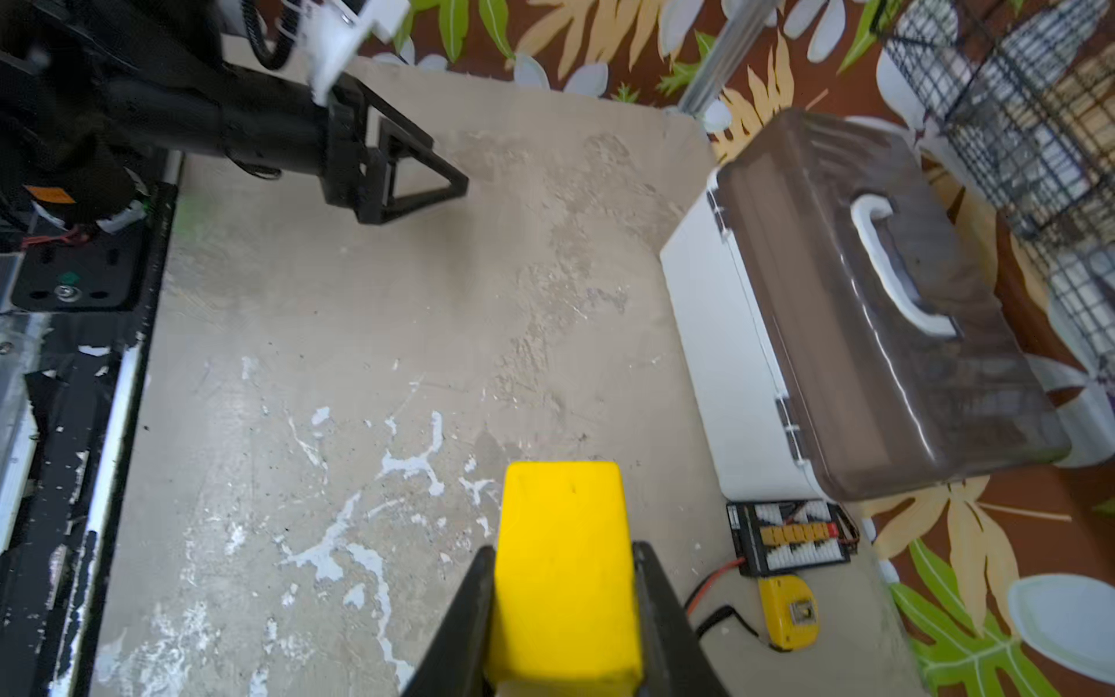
Question: From the viewpoint of someone looking back toward the camera, is the yellow tape measure @ 787,613 left of the yellow block @ 561,501?
Answer: yes

Question: When handing tools across in bottom-to-top image order, which of the yellow tape measure @ 787,613 or the brown lid @ 845,337 passes over first?
Answer: the yellow tape measure

Question: Suppose the planner mirrors the frame horizontally. Which side, left or right, holds the small connector board @ 790,538?
Answer: left

Question: Would a stick that only spans the distance from the camera to the yellow block @ 561,501 be long enough to touch the brown lid @ 845,337 from the camera?
Answer: no

Question: Which would need the larger protective sleeve, the yellow tape measure @ 787,613 or the brown lid @ 845,337?
Answer: the brown lid

Question: In which direction, leftward or rightward from the camera, would a sideways sweep of the yellow block @ 561,501 bring it into contact with the yellow tape measure @ 787,613?
Answer: rightward

